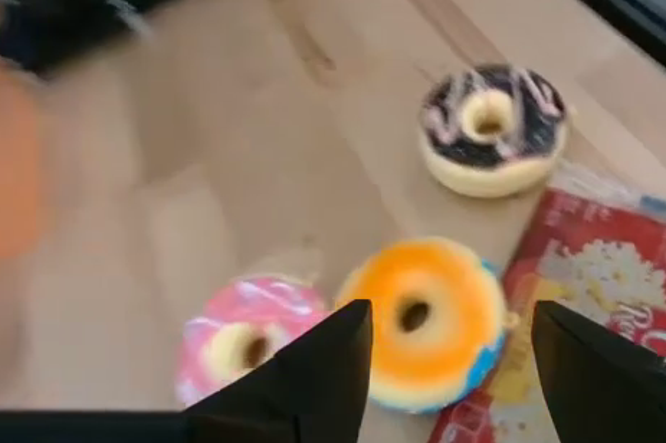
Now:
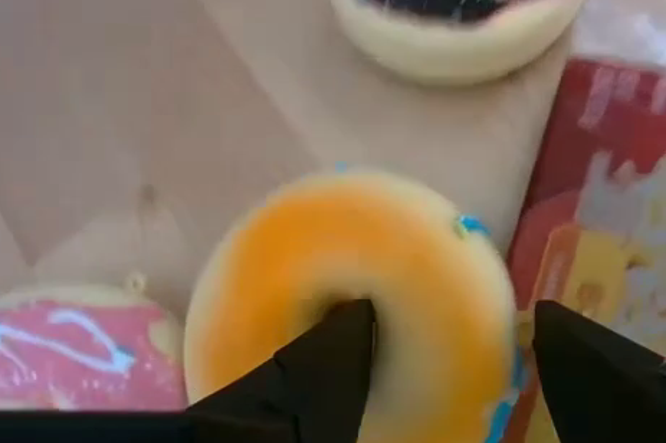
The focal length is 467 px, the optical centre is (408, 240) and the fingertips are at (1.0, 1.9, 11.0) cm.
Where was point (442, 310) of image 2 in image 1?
[465, 302]
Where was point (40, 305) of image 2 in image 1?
[262, 279]
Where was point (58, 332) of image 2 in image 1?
[276, 291]
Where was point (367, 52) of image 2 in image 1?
[437, 178]
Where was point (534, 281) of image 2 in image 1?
[511, 299]
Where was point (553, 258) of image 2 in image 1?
[522, 289]
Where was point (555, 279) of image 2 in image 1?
[523, 300]
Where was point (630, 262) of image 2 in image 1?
[563, 296]
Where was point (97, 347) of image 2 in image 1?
[293, 299]
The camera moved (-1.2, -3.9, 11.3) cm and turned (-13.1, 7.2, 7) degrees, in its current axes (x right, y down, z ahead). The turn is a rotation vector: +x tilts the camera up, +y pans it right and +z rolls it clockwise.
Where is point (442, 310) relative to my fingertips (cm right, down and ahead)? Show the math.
In image 1: (465, 302)
Lens distortion: small
Corrected for the turn = (465, 302) rotated by (13.1, -7.2, -7) degrees = (406, 191)
Shift in y = 191 - 310 = -119 px
Pixels from centre = 191 - 240 = -49 px
Depth = (focal length * move down - pixels from centre * move ahead) / shift = (467 * (-3.9) - (-49) * 11.3) / (-119) = (-1821.3 - (-553.7)) / (-119) = -1267.6 / (-119) = 10.7 cm
Right of the camera = (x - centre x) * depth / focal length = (442 - 408) * 10.7 / 467 = 0.8 cm
Down from the camera = (y - centre y) * depth / focal length = (310 - 240) * 10.7 / 467 = 1.6 cm
From the fingertips = (right, down, depth) - fingertips = (0.8, 1.6, 10.7) - (1.0, 1.9, 11.0) = (-0.2, -0.3, -0.3) cm
Between the fingers? yes
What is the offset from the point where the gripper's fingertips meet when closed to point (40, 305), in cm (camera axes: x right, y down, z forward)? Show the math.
In image 1: (262, 279)
Lens distortion: small
Corrected for the turn = (262, 279) rotated by (13.1, -7.2, -7) degrees = (194, 193)
Shift in x = 194 - 40 = 154 px
Pixels from centre = 194 - 408 = -214 px
Depth = (focal length * move right - pixels from centre * move ahead) / shift = (467 * (-1.2) - (-214) * 11.3) / 154 = (-560.4 - (-2418.2)) / 154 = 1857.8 / 154 = 12.1 cm
Right of the camera ≈ -9.7 cm
Down from the camera ≈ 1.7 cm
From the fingertips = (right, down, depth) - fingertips = (-9.7, 1.7, 12.1) - (1.0, 1.9, 11.0) = (-10.7, -0.2, 1.1) cm
Between the fingers? no
